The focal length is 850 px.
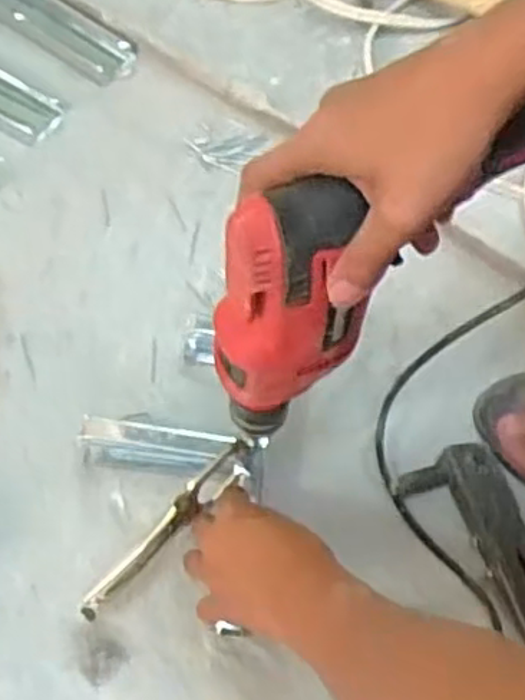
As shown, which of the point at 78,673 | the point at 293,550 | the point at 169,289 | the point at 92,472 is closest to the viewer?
the point at 293,550

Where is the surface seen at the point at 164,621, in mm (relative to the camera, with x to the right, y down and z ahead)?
(-71, 198, 614)

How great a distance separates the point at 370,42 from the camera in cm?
83.4

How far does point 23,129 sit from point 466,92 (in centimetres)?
56.0

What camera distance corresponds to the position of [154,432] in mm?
646

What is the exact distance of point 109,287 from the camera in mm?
755

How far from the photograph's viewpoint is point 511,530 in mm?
636

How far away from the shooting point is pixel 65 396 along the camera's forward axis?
0.711 meters

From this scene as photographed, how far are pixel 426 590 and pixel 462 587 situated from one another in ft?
0.088

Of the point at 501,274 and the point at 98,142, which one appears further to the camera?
the point at 98,142

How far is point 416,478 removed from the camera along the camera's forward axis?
66.1cm

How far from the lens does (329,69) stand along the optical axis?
2.685ft

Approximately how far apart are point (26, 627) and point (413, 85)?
46.4 cm

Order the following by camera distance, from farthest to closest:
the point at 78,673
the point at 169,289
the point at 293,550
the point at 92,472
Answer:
the point at 169,289 > the point at 92,472 > the point at 78,673 > the point at 293,550

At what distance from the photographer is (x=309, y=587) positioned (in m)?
0.457

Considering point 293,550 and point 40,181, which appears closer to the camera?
point 293,550

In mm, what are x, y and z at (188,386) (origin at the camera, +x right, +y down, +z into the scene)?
(-62, 31, 714)

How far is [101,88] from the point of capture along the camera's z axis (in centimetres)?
84.3

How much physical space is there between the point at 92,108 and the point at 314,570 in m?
0.550

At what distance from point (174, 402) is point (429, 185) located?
38.1 centimetres

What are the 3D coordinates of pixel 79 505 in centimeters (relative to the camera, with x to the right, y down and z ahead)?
(-14.2, 12.1, 66.1)

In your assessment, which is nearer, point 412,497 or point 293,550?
point 293,550

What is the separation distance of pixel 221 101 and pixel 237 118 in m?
0.024
